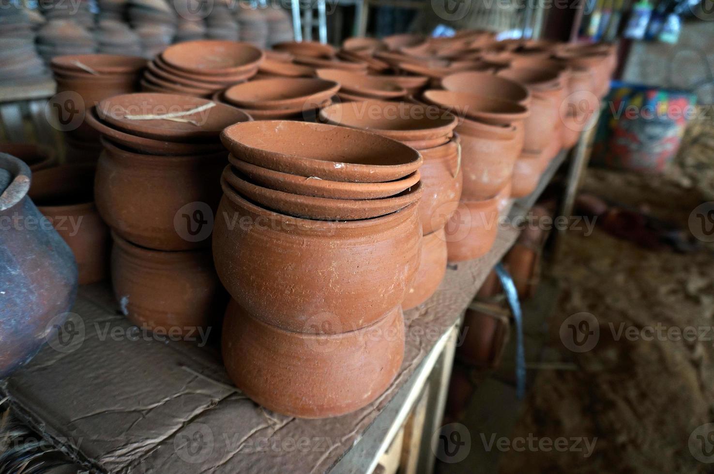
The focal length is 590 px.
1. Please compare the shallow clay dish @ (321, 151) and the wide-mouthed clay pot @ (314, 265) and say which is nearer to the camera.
The closer one is the wide-mouthed clay pot.
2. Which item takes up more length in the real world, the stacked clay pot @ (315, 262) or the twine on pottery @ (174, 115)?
The stacked clay pot is the larger one.
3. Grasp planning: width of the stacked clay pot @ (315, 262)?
It's about 19.6 centimetres across.
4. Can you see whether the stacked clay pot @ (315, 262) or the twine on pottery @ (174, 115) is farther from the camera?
The twine on pottery is more distant.
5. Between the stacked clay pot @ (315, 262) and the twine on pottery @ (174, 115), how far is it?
Around 29.7 centimetres, point to point.
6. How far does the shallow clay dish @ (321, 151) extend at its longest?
My estimate is 21.0 centimetres.
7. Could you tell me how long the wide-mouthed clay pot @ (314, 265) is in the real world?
Probably 18.9 centimetres.
